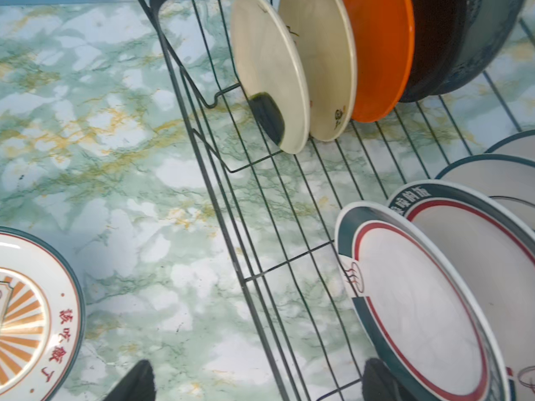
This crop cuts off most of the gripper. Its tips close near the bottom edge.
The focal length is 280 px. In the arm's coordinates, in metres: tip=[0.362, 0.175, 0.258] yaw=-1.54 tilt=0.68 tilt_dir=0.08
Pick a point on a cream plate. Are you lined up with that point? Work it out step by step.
Cream plate: at (266, 57)
Going straight down, the gripper lands at: (260, 309)
Error right in the picture ≈ 0.007 m
Error up in the picture ≈ 0.236 m
Picture right, in the arm's axes = (cos(yaw), sin(yaw)) = (cos(-1.54), sin(-1.54)) = (0.031, -1.000)
Picture up, in the arm's axes = (-sin(yaw), cos(yaw)) = (1.000, 0.031)
Move = error right × picture right + error up × picture up = 0.007 × (0.031, -1.000) + 0.236 × (1.000, 0.031) = (0.236, 0.000) m
Target = tip + move = (0.362, 0.175) + (0.236, 0.000) = (0.598, 0.175) m
Length of the move = √(0.236² + 0.000²) = 0.236 m
Lined up (within 0.02 m)? 0.236 ≥ 0.02, so no
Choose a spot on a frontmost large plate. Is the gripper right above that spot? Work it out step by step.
Frontmost large plate: at (453, 347)
Going straight down, the gripper lands at: (260, 309)
Error right in the picture ≈ 0.144 m
Error up in the picture ≈ -0.013 m
Picture right, in the arm's axes = (cos(yaw), sin(yaw)) = (cos(-1.54), sin(-1.54)) = (0.031, -1.000)
Picture up, in the arm's axes = (-sin(yaw), cos(yaw)) = (1.000, 0.031)
Move = error right × picture right + error up × picture up = 0.144 × (0.031, -1.000) + (-0.013) × (1.000, 0.031) = (-0.009, -0.144) m
Target = tip + move = (0.362, 0.175) + (-0.009, -0.144) = (0.353, 0.031) m
Length of the move = √((-0.009)² + (-0.144)²) = 0.144 m
Lined up (within 0.02 m)? 0.144 ≥ 0.02, so no
